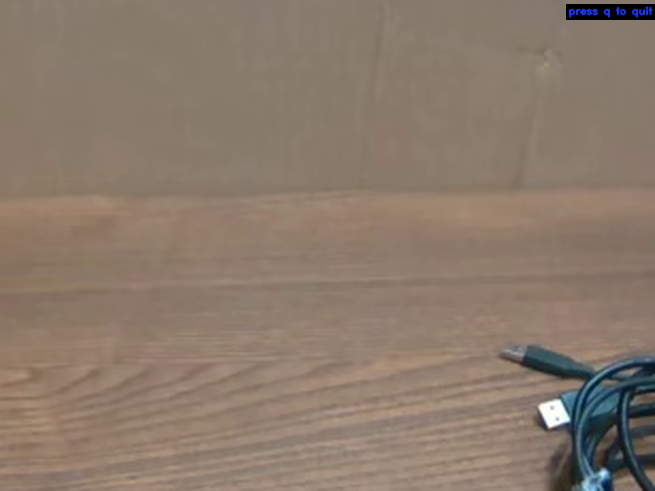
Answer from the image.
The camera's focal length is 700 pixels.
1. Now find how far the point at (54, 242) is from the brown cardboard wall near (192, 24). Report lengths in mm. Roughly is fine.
209
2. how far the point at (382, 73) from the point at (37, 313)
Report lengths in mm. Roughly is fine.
350
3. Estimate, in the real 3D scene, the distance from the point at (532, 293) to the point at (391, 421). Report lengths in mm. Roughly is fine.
180
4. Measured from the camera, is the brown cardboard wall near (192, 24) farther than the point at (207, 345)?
Yes.
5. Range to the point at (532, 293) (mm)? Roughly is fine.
500
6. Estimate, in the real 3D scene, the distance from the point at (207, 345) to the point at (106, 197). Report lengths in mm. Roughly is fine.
243
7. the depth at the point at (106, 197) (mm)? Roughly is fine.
598
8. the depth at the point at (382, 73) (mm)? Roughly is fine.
610
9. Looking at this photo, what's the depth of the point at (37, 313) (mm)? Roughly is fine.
432
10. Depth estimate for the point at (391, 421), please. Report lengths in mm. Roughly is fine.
368
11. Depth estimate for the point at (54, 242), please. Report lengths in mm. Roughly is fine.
518
